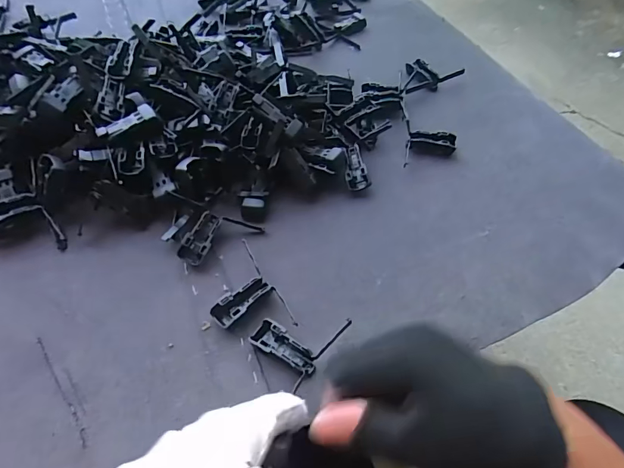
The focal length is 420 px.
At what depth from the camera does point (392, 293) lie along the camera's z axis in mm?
325

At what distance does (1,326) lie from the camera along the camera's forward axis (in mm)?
313

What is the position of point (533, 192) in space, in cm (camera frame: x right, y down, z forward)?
(20.9, -3.9, 38.4)

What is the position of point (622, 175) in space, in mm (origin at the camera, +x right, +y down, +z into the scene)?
(296, -56, 383)

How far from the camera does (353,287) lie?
1.089 feet

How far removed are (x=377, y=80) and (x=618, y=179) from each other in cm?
26.6

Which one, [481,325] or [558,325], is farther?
[558,325]

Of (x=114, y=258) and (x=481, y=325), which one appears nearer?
(x=481, y=325)

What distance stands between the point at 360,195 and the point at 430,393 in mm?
220

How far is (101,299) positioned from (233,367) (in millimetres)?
120

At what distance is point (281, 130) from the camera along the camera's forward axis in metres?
0.348

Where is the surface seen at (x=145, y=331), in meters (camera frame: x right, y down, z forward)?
(-0.122, 0.072, 0.313)

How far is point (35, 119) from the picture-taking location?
0.355 meters

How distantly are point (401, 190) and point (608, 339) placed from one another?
74.0 cm

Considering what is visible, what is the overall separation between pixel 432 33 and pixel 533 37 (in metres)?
1.123

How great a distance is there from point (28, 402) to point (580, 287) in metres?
0.411

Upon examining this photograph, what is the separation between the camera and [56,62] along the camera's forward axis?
36.8 centimetres

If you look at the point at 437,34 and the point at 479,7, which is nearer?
the point at 437,34

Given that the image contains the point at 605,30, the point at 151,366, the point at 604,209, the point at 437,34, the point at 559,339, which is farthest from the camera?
the point at 605,30

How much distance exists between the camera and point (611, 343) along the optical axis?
829 mm

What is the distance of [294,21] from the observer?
517mm

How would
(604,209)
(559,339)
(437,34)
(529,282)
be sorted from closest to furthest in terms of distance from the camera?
(529,282) < (604,209) < (437,34) < (559,339)

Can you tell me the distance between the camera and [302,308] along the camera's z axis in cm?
32.3
